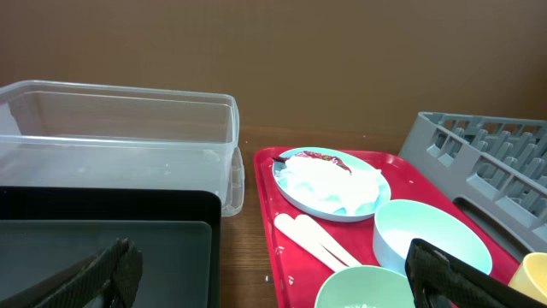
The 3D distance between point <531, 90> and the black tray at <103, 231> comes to 93.3 cm.
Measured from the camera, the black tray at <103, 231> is 30.9 cm away.
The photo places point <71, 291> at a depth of 6.5 cm.
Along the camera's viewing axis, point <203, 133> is 49.1 cm out.
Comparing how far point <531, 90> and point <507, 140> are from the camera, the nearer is point <507, 140>.
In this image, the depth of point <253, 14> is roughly 52.6 cm.
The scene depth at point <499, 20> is 58.7 cm.
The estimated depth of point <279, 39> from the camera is 55.2 cm.
